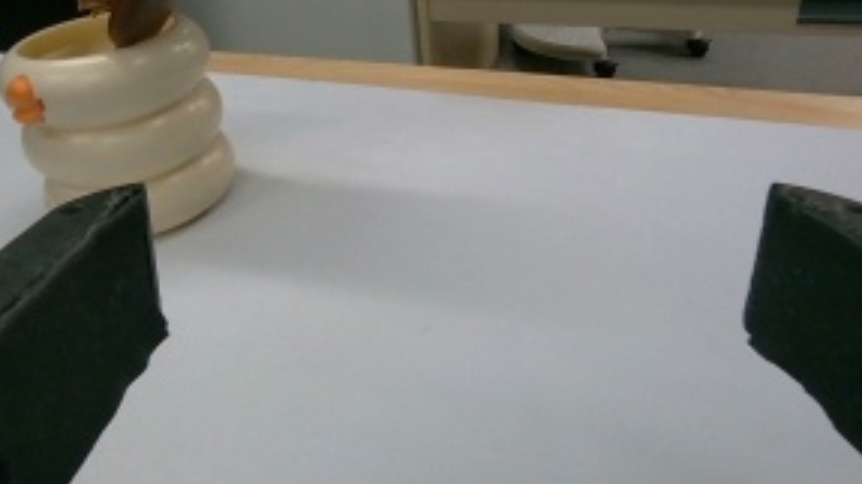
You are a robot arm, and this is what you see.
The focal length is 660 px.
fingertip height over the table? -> 12.5 cm
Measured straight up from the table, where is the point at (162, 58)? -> 9.0 cm
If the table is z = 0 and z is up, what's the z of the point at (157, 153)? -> 4.7 cm
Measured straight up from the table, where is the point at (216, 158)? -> 2.7 cm
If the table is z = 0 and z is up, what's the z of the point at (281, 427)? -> 0.0 cm
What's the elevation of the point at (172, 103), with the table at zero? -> 6.7 cm
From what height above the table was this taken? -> 18.7 cm
